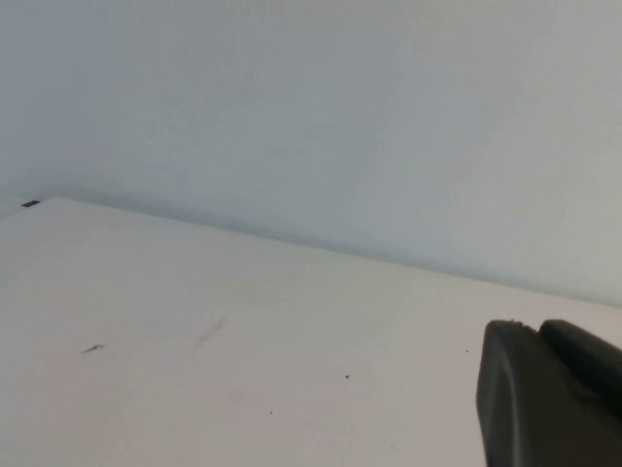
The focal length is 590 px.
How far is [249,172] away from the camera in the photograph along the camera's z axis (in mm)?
784

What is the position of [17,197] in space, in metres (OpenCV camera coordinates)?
(-0.440, -0.067, 0.900)

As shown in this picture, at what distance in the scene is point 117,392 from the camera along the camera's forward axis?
459 mm

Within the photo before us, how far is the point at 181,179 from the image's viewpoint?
32.19 inches

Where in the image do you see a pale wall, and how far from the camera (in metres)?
[341,117], 0.713 metres

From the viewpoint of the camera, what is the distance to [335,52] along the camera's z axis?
2.227 ft

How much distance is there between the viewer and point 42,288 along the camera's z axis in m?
0.62

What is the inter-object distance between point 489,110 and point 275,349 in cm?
36.1

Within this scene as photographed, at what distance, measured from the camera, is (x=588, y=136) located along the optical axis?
0.65 metres

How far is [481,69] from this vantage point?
2.119 ft

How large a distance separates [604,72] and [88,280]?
0.59 metres

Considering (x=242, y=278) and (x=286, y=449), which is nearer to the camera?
(x=286, y=449)

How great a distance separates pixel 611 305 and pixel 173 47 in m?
0.63

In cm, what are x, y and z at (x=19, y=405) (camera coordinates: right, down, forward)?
(-21.0, 12.0, 43.3)

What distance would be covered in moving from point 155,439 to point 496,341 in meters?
0.36

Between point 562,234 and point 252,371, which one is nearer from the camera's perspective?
point 252,371

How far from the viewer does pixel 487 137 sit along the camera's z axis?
678 mm

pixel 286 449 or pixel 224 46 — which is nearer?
pixel 286 449
